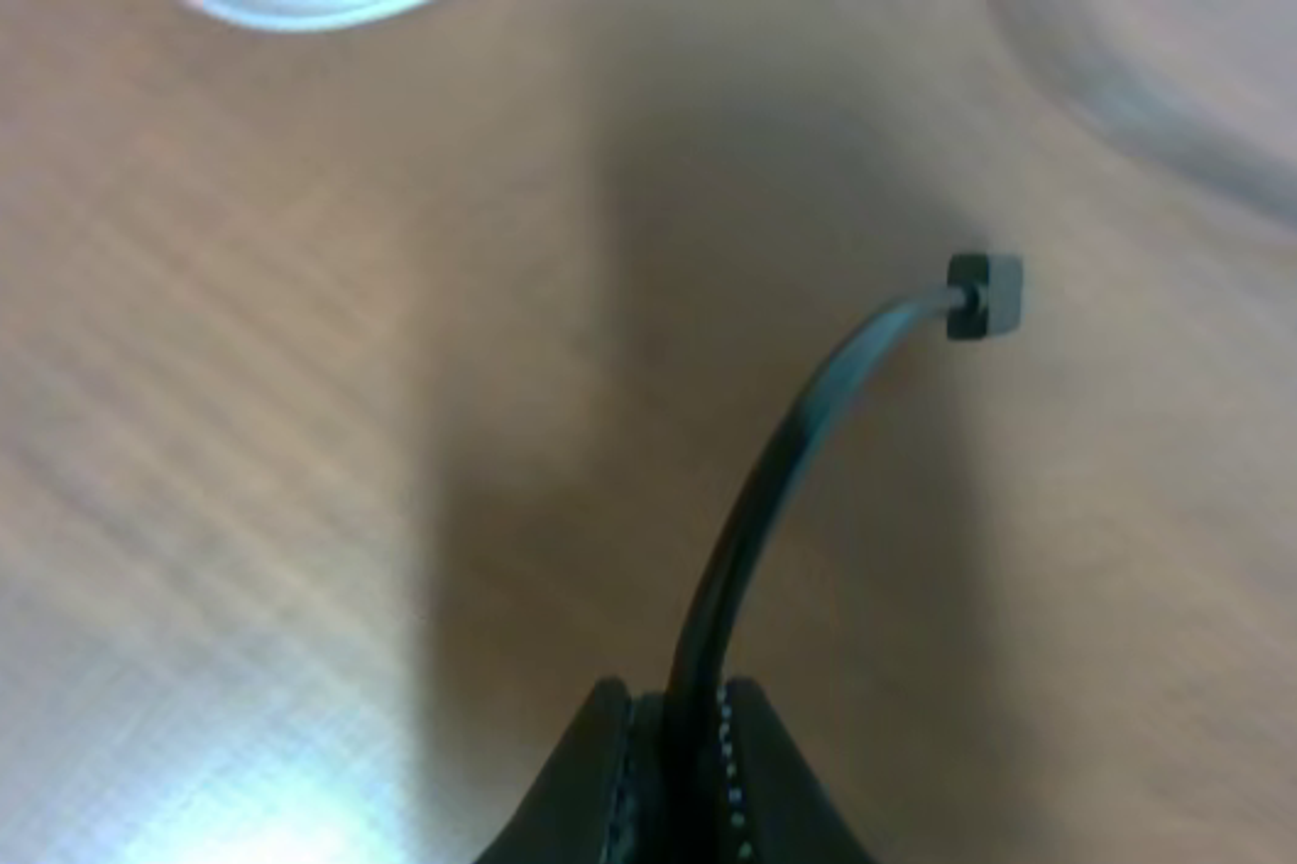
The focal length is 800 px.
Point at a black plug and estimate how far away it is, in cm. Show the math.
Location: (984, 272)
Edges: (984, 253), (984, 336)
Size in the image = 336 − 253 = 83 px
Real size ≈ 2.1 cm
Distance = focal length × real size / size in the image = 800 × 2.1 / 83 = 20.2 cm
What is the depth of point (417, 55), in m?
0.168
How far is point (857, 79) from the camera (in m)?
0.195
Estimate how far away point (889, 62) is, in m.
0.199
